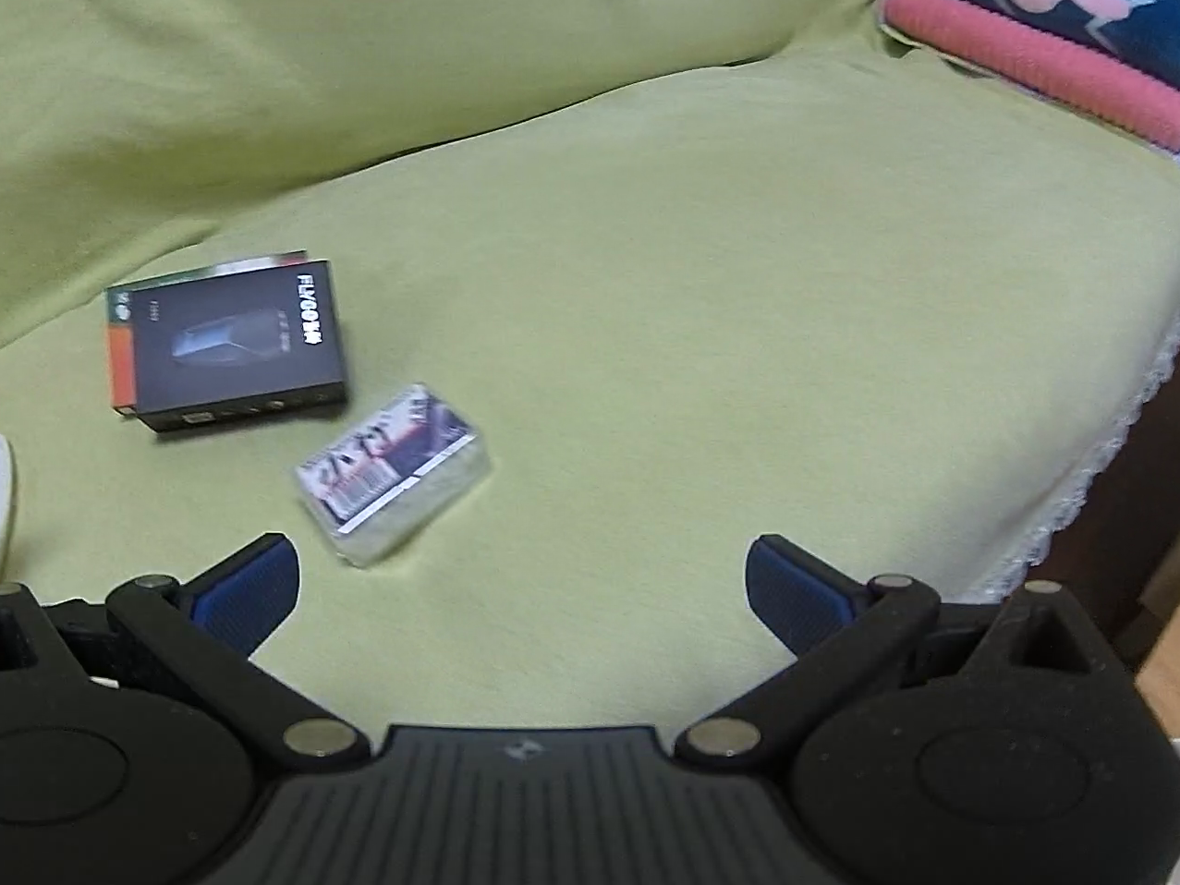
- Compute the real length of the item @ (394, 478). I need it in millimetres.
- 80 millimetres
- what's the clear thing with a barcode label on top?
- a small plastic box
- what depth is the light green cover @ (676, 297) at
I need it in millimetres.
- 403 millimetres
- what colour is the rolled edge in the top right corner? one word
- pink
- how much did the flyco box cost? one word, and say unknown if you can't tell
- unknown
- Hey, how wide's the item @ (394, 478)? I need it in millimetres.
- 56 millimetres
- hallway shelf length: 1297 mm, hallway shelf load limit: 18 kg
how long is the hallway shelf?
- 1297 mm
